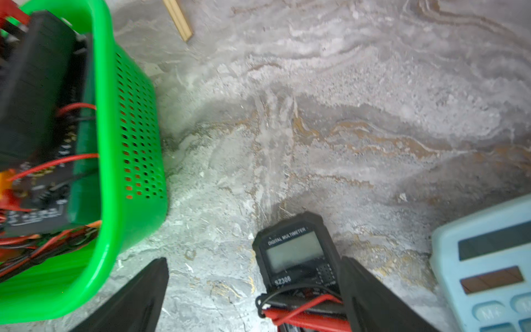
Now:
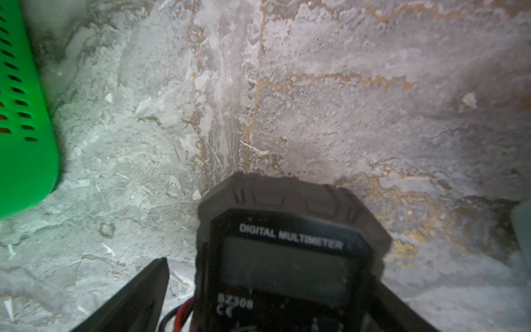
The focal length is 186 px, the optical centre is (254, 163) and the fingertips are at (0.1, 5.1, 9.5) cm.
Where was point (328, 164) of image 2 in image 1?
[329, 224]
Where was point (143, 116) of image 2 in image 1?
[221, 186]
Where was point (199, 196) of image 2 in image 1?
[252, 237]
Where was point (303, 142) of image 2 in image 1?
[315, 210]
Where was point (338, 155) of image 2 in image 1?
[334, 220]
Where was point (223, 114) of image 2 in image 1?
[269, 190]
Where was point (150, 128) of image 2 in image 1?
[225, 194]
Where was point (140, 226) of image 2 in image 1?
[212, 253]
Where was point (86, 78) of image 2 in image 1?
[189, 161]
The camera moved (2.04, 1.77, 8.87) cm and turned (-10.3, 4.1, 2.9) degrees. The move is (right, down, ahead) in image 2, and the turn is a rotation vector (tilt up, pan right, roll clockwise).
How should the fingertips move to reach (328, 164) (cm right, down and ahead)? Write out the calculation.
In image 1: (329, 224)
Lens distortion: small, but non-square pixels can throw off triangulation
Estimated depth ≈ 9.9 cm
Right of the camera = (x − centre x) × depth ÷ focal length = (328 − 254) × 9.9 ÷ 186 = 3.9 cm
Down from the camera = (y − centre y) × depth ÷ focal length = (164 − 163) × 9.9 ÷ 186 = 0.1 cm
Offset = (right, down, depth) − fingertips = (3.9, 0.1, 9.9) − (0.1, 5.1, 9.5) = (3.8, -5.0, 0.4) cm
Would closing now pinch that exact spot? no
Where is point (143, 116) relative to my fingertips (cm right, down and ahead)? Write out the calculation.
In image 1: (221, 186)
Lens distortion: small
With the camera's turn undone = (221, 186) rotated by (10.3, -4.1, -2.9) degrees = (208, 155)
Disparity in x = 208 − 143 = 65 px
Pixels from centre = 208 − 254 = -46 px
Depth = (focal length × move right − pixels from centre × move ahead) ÷ disparity = (186 × 2.04 − (-46) × 8.87) ÷ 65 = (379.44 − (-408.02)) ÷ 65 = 787.46 ÷ 65 = 12.1 cm
Right of the camera ≈ -7.2 cm
Down from the camera ≈ -2.9 cm
Offset = (right, down, depth) − fingertips = (-7.2, -2.9, 12.1) − (0.1, 5.1, 9.5) = (-7.3, -8.0, 2.6) cm
Would closing now pinch that exact spot? no
